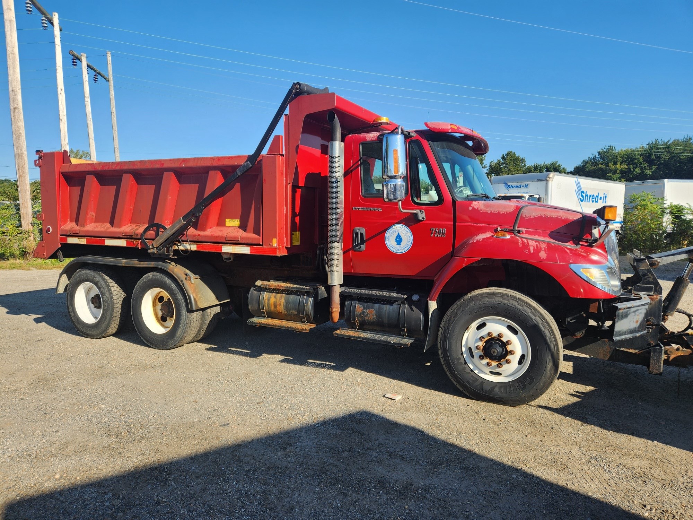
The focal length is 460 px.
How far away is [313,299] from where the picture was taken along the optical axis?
5.39 meters

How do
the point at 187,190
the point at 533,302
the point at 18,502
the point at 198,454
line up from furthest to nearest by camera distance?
1. the point at 187,190
2. the point at 533,302
3. the point at 198,454
4. the point at 18,502

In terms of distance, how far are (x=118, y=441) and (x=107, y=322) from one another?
11.1 ft

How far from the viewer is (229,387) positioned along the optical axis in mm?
4867

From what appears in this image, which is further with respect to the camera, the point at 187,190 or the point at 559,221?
the point at 187,190

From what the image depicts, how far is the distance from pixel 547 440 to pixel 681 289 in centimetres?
219

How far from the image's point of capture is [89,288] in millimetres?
6879

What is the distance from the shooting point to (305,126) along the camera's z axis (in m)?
5.54

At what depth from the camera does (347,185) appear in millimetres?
5254

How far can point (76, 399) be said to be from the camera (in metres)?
4.51

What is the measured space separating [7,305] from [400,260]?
8.18 m

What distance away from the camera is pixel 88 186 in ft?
21.9

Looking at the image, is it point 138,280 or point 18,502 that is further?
point 138,280

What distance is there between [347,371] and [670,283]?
35.8ft

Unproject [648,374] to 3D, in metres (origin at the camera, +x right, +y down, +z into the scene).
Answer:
(3.45, 1.31, 5.28)

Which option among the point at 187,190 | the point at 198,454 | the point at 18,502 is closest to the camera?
the point at 18,502

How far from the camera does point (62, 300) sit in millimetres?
9609

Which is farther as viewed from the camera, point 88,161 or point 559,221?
point 88,161

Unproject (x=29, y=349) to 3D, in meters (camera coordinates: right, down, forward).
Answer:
(-4.22, 1.19, 6.15)

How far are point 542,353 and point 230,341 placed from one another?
424 centimetres

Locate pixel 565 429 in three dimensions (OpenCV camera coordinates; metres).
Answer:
(1.86, 1.43, 3.92)

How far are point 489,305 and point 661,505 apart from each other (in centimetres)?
194

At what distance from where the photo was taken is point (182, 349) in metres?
6.24
